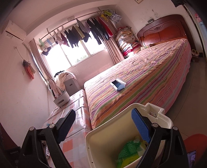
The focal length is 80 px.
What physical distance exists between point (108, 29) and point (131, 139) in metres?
2.819

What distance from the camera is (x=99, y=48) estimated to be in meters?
2.812

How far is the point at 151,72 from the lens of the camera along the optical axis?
0.416 metres

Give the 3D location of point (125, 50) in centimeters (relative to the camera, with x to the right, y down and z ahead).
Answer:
(74.4, -128.2, 246.0)

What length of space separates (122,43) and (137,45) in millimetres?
512

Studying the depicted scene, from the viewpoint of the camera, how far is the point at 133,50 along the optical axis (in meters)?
2.172

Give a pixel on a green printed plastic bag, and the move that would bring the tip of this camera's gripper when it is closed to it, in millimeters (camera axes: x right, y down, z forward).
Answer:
[128,150], offset (91, 196, 90)

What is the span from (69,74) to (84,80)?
72.8 centimetres

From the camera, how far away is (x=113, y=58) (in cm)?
282.2

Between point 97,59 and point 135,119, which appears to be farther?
point 97,59

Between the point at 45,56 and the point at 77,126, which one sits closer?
the point at 77,126

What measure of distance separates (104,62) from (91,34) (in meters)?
1.188

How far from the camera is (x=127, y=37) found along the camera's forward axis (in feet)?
7.036

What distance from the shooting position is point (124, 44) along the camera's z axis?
2288 millimetres

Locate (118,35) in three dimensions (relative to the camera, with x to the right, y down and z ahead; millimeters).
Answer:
(520, -1847, 2303)

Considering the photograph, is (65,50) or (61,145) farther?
(65,50)

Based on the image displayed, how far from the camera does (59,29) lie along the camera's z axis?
1.613 meters

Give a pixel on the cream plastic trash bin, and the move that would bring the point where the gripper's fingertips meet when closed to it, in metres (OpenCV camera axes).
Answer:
(103, 129), offset (-0.001, 0.101, 0.110)

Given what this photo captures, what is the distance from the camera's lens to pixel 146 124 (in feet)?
0.226
